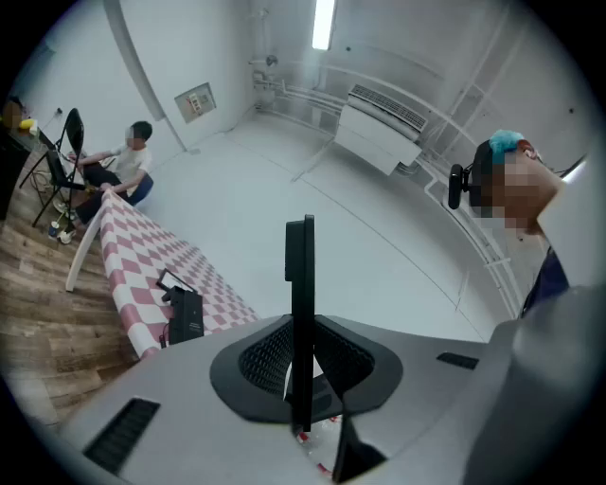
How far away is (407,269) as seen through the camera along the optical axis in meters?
1.245

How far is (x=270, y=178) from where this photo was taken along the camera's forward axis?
1605 mm

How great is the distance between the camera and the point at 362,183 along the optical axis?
1619 millimetres

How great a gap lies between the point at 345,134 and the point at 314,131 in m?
0.703

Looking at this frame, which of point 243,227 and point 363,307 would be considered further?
point 243,227

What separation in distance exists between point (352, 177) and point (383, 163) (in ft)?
1.325

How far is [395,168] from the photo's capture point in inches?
58.20

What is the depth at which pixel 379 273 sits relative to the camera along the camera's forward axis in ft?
4.038

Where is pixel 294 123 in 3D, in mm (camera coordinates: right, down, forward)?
(-140, -2001, 1976)

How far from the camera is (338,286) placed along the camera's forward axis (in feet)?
3.905

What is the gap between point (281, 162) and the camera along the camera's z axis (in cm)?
171.3

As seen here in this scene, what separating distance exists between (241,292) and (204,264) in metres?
0.397

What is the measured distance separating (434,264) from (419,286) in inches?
14.05

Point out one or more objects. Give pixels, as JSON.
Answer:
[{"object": "thin black panel", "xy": [300, 275]}]

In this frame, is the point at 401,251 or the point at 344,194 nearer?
the point at 401,251

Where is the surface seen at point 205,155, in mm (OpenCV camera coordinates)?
(-1517, -1382, 1795)

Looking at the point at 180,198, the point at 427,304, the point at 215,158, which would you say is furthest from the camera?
the point at 215,158

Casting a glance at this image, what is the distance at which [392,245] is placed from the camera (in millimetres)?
1331
